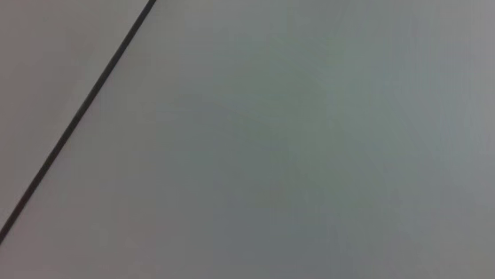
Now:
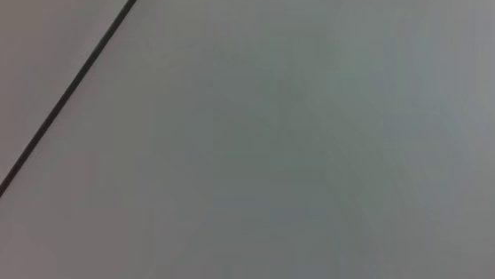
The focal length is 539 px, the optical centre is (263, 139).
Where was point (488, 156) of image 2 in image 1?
[482, 200]
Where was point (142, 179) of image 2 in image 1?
[128, 248]
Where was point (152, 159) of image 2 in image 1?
[138, 226]
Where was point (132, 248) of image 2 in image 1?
out of view
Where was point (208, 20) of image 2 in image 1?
[191, 79]
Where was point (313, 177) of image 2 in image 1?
[307, 233]
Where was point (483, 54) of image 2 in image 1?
[470, 97]
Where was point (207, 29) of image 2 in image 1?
[190, 88]
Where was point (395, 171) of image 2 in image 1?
[390, 222]
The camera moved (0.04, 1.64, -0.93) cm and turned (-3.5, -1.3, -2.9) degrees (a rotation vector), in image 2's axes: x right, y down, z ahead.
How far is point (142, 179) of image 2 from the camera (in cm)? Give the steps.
Match in image 1: (128, 248)
Lens distortion: small
Corrected for the turn = (128, 248) rotated by (3.5, 1.3, 2.9) degrees = (138, 207)
Shift in y = 207 - 179 = 28 px
Pixels from centre = 207 - 139 = 68 px
Depth = (focal length * move down - pixels from centre * move ahead) / shift = (539 * 1.64 - 68 * (-0.93)) / 28 = (883.96 - (-63.24)) / 28 = 947.2 / 28 = 33.8 cm
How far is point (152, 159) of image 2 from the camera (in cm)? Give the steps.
Match in image 1: (138, 226)
Lens distortion: small
Corrected for the turn = (138, 226) rotated by (3.5, 1.3, 2.9) degrees = (148, 186)
Shift in y = 186 - 159 = 27 px
Pixels from centre = 186 - 139 = 47 px
Depth = (focal length * move down - pixels from centre * move ahead) / shift = (539 * 1.64 - 47 * (-0.93)) / 27 = (883.96 - (-43.71)) / 27 = 927.67 / 27 = 34.4 cm
